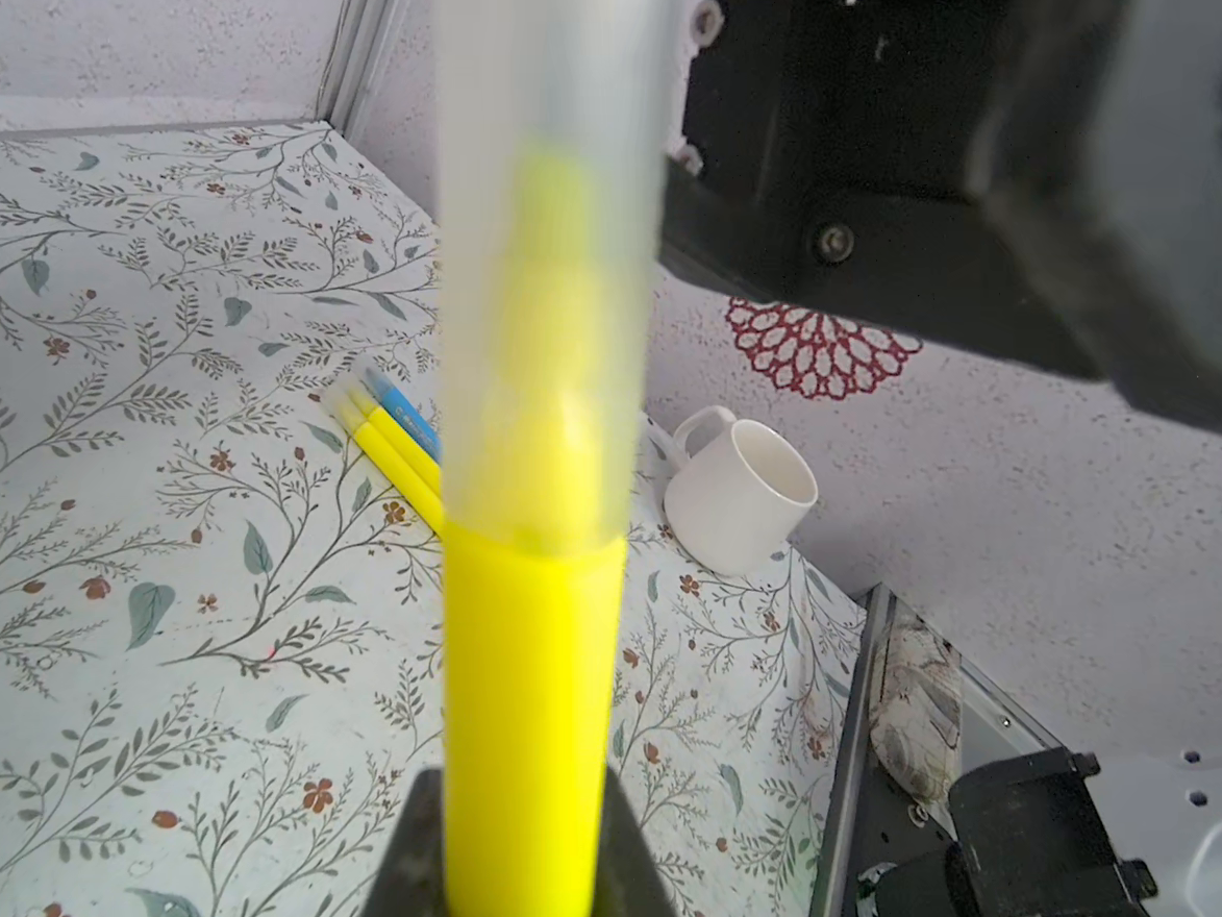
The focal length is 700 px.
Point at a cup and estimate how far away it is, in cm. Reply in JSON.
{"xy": [743, 485], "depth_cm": 52.0}
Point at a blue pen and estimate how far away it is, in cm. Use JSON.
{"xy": [389, 394], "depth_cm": 48.6}
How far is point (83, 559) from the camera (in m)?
0.328
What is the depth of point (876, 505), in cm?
65.7
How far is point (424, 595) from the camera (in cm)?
40.1
